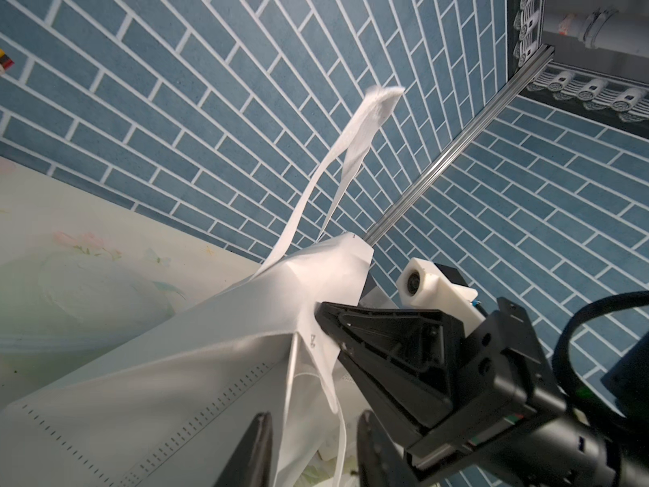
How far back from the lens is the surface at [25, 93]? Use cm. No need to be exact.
Depth: 36 centimetres.
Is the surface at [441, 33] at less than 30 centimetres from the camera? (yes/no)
No
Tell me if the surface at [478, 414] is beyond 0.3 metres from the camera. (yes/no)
No
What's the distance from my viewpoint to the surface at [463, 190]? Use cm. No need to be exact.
About 87 centimetres from the camera.
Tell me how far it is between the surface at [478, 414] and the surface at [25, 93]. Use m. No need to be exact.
About 0.59 metres.
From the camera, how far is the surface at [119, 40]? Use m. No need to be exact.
I'd say 0.38 metres.
